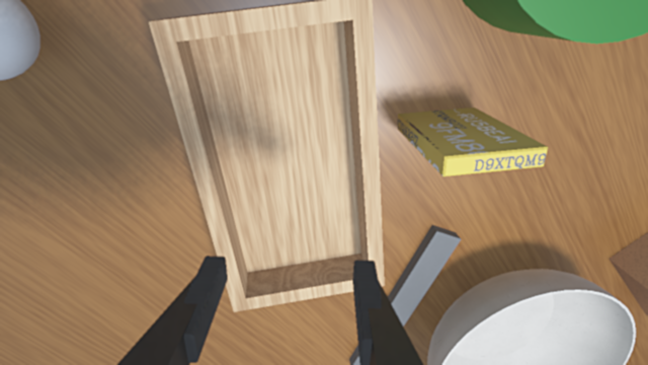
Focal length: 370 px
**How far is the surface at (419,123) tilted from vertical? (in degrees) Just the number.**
0

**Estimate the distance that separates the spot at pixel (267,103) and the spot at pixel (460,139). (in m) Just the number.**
0.094

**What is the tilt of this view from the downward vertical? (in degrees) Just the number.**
27

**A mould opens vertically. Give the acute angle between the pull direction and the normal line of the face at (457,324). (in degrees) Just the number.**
83

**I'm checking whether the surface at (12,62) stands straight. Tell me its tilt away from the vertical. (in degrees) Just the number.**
25

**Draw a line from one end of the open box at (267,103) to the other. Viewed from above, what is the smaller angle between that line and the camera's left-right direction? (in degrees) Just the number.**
84

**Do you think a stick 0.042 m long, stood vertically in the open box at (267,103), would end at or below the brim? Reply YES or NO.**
NO

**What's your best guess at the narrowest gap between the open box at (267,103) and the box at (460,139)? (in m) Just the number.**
0.019

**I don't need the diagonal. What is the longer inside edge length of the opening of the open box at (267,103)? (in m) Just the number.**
0.138

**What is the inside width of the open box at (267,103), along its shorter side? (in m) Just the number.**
0.072

